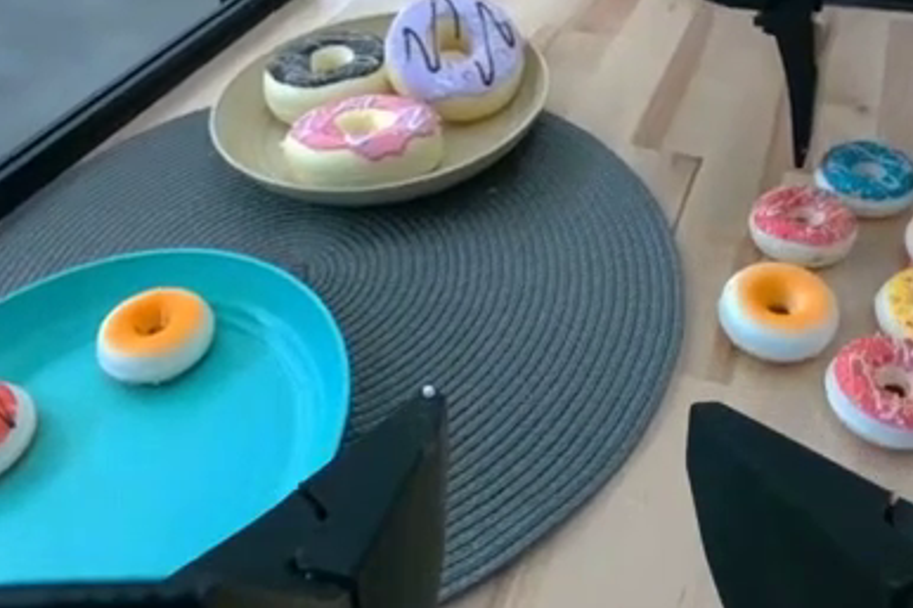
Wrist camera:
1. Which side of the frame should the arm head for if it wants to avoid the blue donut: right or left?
left
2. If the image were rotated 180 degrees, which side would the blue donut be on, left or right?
left
